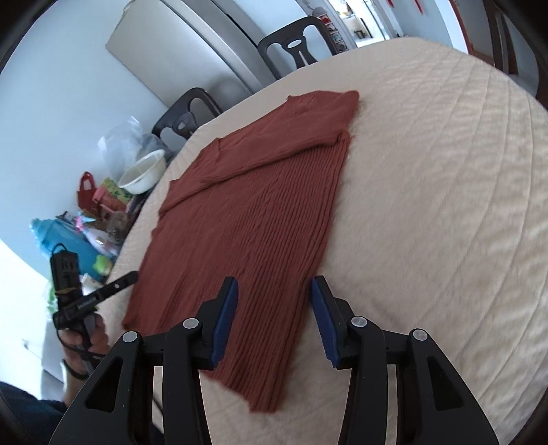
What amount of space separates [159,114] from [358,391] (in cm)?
148.3

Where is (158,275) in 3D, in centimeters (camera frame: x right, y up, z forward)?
(-14.7, -5.9, 23.9)

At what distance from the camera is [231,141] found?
0.355 metres

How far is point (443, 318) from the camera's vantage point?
0.230ft

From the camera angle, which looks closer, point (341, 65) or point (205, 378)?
point (205, 378)

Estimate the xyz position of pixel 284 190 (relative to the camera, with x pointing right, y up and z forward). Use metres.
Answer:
(0.010, 0.035, 0.183)

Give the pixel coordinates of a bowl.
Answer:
(144, 171)

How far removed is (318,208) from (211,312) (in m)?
0.104

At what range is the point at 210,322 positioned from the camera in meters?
0.080

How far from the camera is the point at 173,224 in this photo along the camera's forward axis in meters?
0.298

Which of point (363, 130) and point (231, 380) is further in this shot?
point (363, 130)

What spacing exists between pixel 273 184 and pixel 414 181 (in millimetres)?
124

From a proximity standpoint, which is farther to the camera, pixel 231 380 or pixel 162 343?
pixel 231 380

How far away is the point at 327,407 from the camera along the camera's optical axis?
77 millimetres

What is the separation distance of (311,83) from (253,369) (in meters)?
0.465

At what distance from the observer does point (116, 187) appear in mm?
789

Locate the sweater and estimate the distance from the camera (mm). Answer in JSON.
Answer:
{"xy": [260, 212], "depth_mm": 183}

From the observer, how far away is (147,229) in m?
0.416

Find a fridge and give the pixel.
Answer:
(192,51)

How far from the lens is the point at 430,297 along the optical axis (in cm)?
8.0
